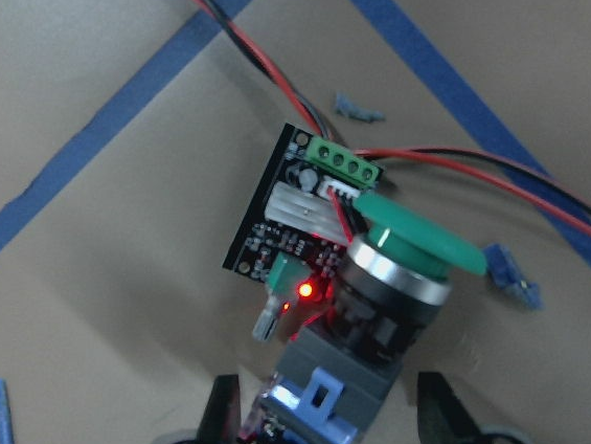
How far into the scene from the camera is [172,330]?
0.166m

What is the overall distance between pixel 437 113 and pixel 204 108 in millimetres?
75

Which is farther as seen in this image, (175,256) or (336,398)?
(175,256)

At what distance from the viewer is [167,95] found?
0.160 m

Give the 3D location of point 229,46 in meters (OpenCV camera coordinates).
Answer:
(-0.021, -0.057, 0.158)

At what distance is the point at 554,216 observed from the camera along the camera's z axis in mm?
156

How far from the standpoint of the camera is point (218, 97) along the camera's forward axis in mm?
159

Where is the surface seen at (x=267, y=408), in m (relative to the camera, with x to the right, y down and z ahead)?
(-0.008, 0.050, 0.131)

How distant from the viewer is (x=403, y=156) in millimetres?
154

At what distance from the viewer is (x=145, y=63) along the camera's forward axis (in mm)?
159

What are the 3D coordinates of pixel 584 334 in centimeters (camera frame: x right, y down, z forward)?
(9.4, 3.7, 15.8)

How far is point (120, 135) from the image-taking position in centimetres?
16.2

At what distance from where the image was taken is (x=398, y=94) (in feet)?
0.512

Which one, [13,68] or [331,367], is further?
[13,68]

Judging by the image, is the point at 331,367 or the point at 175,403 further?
the point at 175,403

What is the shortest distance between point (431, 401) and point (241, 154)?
0.314ft

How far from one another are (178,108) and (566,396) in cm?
15.9

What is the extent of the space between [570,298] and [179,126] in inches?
5.49

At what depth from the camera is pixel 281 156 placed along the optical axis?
14.8 cm

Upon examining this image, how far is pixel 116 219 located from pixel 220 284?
0.041 meters

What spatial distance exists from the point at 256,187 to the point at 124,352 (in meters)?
0.073
